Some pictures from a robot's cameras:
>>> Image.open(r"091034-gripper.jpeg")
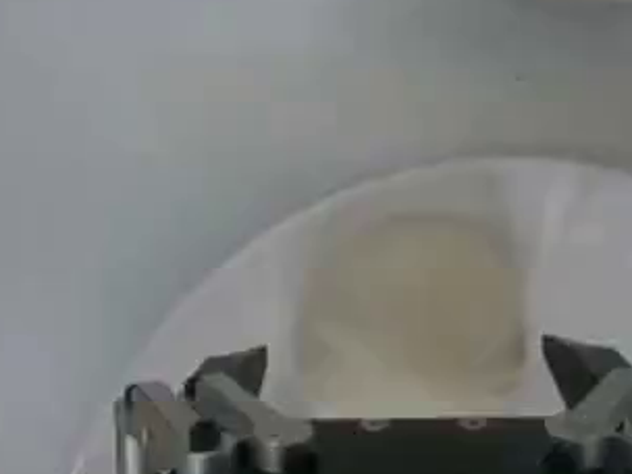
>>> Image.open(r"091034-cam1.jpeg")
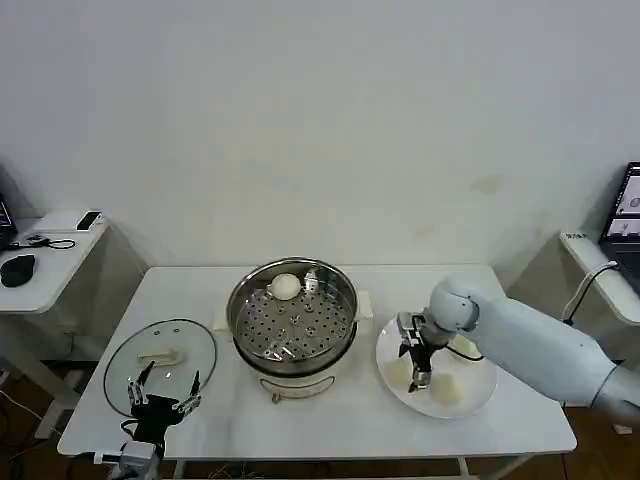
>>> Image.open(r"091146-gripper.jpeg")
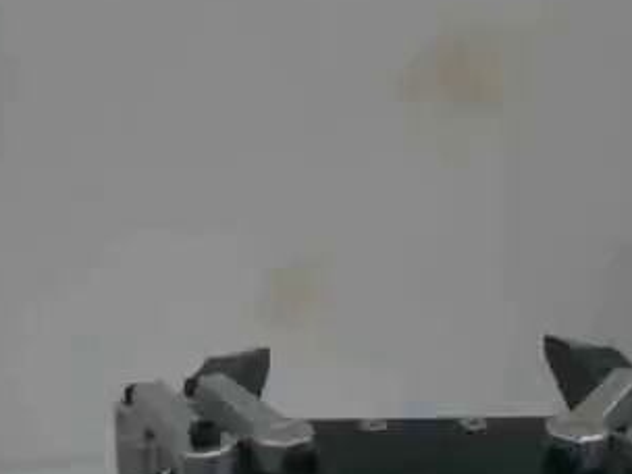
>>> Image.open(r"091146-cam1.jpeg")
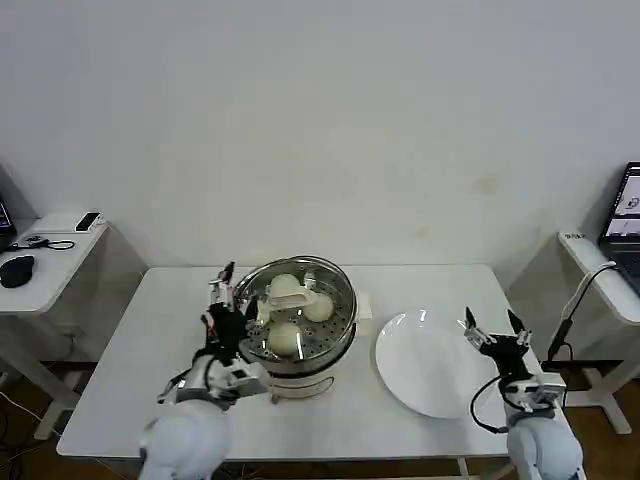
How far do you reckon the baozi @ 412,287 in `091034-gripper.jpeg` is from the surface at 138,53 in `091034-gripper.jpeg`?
approx 139 mm
